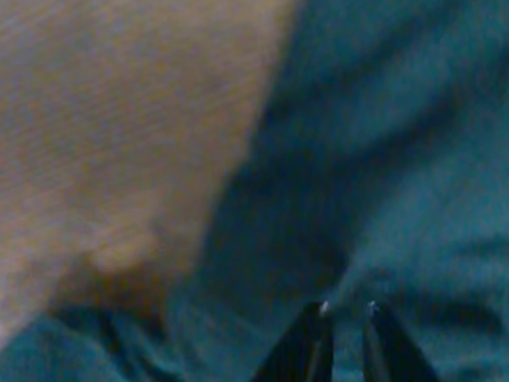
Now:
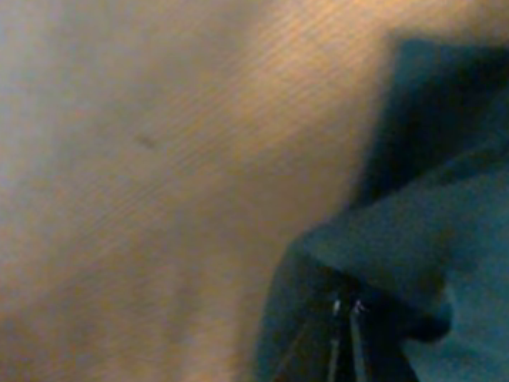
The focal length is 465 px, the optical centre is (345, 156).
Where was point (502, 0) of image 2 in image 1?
out of view
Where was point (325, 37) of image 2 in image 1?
out of view
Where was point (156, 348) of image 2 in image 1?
[41, 166]
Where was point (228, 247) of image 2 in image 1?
[139, 49]
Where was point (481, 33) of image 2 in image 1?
out of view
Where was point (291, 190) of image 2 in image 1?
out of view
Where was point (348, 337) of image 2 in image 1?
on the gripper
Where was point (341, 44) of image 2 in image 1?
out of view
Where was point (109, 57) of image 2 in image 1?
out of view
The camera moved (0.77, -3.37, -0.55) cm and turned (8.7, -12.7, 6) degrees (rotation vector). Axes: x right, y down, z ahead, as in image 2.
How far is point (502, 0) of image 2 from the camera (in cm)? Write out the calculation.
Match in image 1: out of view, so can't triangulate
Estimated depth ≈ 10.9 cm
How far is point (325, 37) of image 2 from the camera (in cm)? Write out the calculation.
Match in image 1: out of view, so can't triangulate
Estimated depth ≈ 12.8 cm
